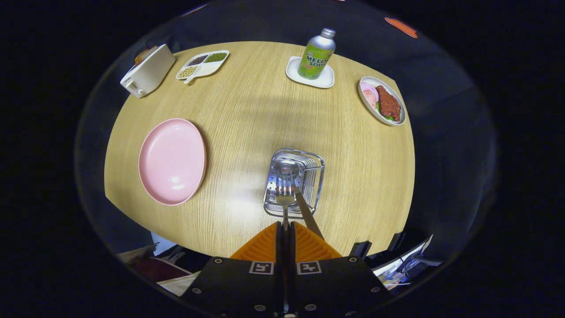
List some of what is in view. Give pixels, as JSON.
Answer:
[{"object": "fork", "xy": [285, 191]}, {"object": "wire cutlery holder", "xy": [316, 160]}]

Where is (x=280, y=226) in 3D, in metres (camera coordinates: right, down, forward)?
(-0.005, 0.069, 0.129)

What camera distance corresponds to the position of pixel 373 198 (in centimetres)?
29.0

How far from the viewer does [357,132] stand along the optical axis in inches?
12.27

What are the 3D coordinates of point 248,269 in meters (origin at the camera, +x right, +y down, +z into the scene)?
(-0.021, 0.066, 0.058)

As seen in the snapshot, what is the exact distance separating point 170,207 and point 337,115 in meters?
0.46

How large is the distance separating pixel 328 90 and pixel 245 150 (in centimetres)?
27.4

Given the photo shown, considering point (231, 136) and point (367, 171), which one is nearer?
point (231, 136)

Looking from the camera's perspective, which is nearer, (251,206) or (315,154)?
(251,206)

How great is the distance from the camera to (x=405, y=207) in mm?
302

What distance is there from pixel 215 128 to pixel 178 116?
125mm

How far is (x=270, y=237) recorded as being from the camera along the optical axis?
0.355 feet

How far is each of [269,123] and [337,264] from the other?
28.9cm

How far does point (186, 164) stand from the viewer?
248 millimetres

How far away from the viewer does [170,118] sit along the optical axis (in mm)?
258

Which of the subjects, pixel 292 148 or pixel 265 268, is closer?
pixel 265 268

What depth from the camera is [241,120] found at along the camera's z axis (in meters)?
0.28

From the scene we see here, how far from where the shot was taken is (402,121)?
307 millimetres
